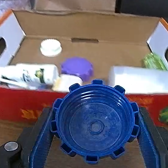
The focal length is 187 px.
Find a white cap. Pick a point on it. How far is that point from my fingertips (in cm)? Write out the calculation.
Where the fingertips would meet: pixel (93, 110), depth: about 13.1 cm
White cap: pixel (51, 47), depth: about 34.4 cm
Forward = object depth - fingertip depth = 34.4 - 13.1 = 21.3 cm
Right of the fingertips: about -8.1 cm
Down from the fingertips: about -6.2 cm
Total distance = sqrt(forward^2 + right^2 + down^2) = sqrt(21.3^2 + (-8.1)^2 + (-6.2)^2) = 23.6 cm
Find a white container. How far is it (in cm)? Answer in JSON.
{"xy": [142, 79], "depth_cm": 22.1}
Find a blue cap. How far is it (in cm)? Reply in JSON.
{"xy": [95, 121], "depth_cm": 11.6}
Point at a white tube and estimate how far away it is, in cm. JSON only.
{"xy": [26, 75], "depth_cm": 24.2}
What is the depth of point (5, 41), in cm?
31.1
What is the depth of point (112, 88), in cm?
11.8
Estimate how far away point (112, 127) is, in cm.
11.4
